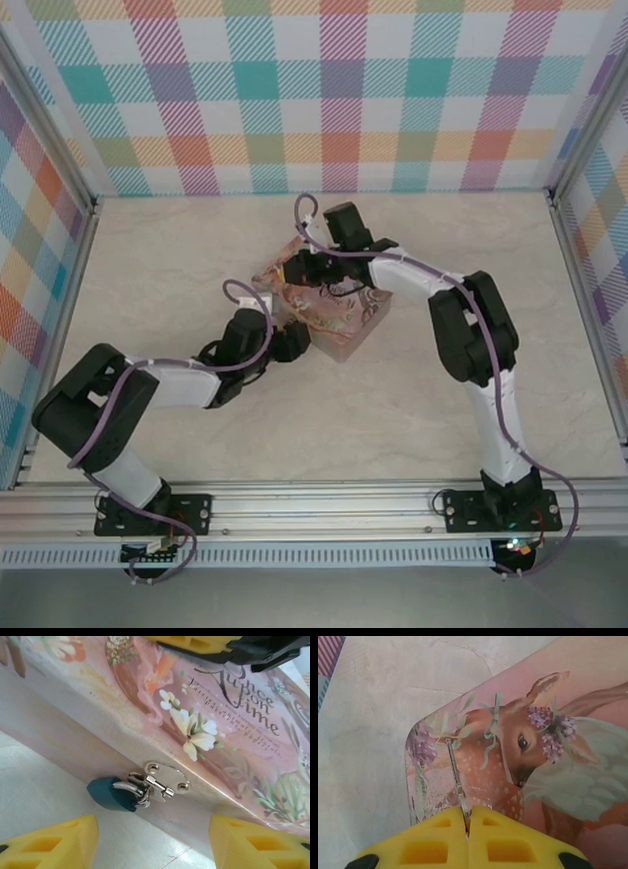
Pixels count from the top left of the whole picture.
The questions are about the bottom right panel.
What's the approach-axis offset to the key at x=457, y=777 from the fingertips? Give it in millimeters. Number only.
21
